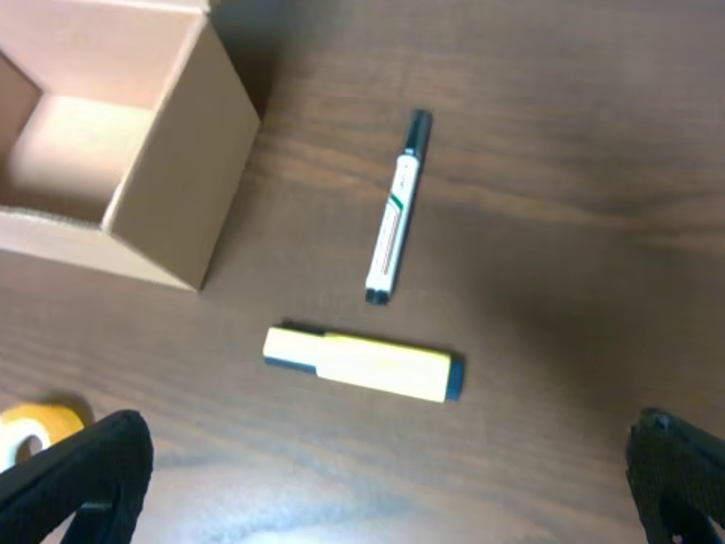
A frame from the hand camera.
<question>For the tape roll at (49,422), what's the left/right correction for the gripper in cm?</question>
<answer>19.9 centimeters left</answer>
<question>how far r the fingers from the yellow-and-black marker at (408,370)
Give it in cm.</question>
<answer>Around 18.5 centimeters</answer>
<question>What distance along the pointing axis separates the jaws from the tape roll at (49,422) in cm?</question>
<answer>Around 14.9 centimeters</answer>
